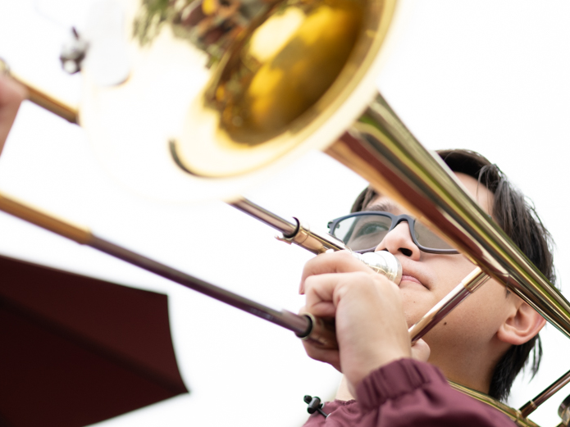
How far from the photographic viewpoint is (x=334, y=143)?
1.35 metres

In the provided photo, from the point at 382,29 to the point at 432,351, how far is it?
0.99 meters

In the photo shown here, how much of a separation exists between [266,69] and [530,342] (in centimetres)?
138

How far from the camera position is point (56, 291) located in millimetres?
3778

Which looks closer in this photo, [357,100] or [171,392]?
[357,100]

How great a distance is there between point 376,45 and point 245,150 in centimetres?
26

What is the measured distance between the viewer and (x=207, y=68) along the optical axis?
1.48 meters

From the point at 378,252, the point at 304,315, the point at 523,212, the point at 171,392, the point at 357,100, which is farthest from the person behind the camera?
the point at 171,392

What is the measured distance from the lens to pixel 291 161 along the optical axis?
4.04 feet

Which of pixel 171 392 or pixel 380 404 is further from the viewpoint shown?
pixel 171 392

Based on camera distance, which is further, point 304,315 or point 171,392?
point 171,392

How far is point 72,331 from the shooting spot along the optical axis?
387cm

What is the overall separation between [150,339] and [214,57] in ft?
8.77

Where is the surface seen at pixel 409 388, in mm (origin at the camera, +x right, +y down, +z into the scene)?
(192, 269, 1317)

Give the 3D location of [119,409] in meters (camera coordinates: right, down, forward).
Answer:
(-0.80, 0.95, 4.17)

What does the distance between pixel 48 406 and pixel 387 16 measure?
3300mm

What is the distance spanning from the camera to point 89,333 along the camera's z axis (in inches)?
153

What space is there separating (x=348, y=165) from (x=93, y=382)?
2960 mm

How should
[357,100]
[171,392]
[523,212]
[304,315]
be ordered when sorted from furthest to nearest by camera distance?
[171,392] > [523,212] > [304,315] > [357,100]

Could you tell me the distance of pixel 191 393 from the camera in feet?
13.8

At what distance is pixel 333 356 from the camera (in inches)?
60.6

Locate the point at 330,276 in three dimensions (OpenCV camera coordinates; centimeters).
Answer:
(8, 11, 155)

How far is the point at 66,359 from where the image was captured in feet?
13.0
